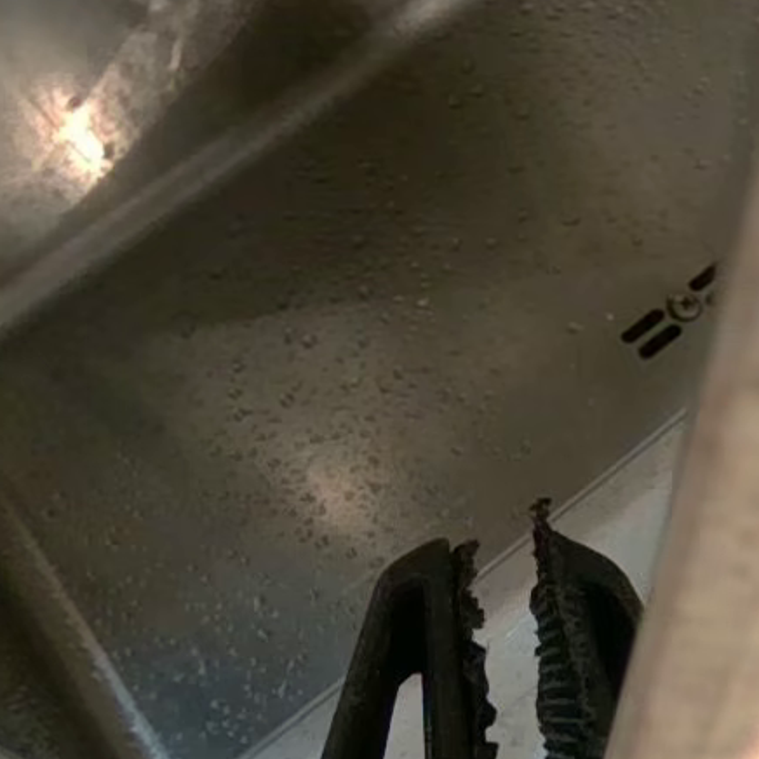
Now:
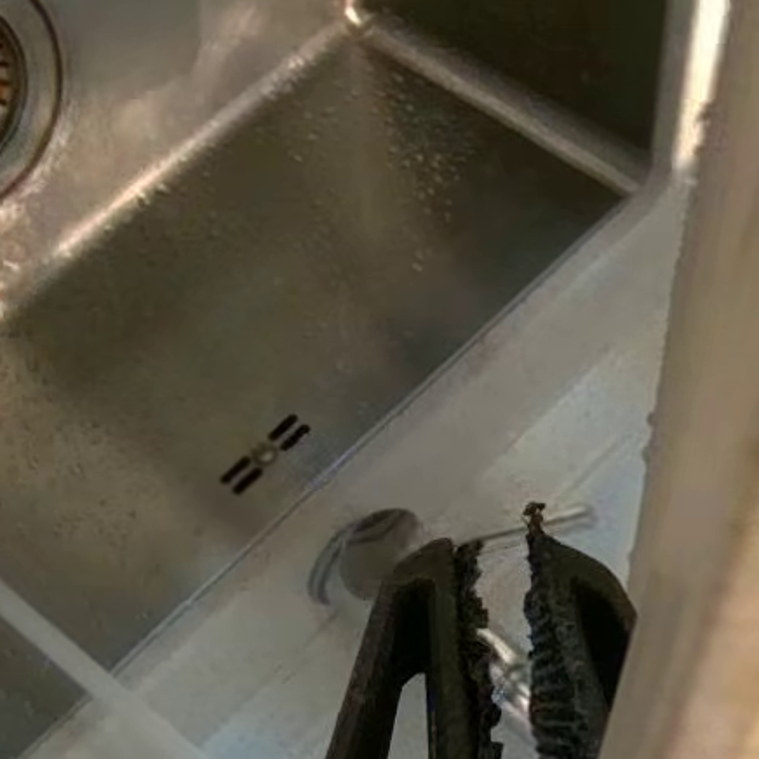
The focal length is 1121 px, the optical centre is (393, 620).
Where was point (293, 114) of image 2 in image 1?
out of view
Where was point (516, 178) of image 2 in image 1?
out of view
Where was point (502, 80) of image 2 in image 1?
out of view
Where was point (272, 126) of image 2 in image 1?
out of view
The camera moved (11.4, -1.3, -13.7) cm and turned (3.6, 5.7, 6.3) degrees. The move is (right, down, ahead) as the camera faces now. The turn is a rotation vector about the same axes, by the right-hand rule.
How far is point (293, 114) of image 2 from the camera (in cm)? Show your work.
Match in image 1: out of view, so can't triangulate
Depth ~ 61.9 cm
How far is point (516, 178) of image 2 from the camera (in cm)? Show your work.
Match in image 1: out of view, so can't triangulate
Depth ~ 59.7 cm
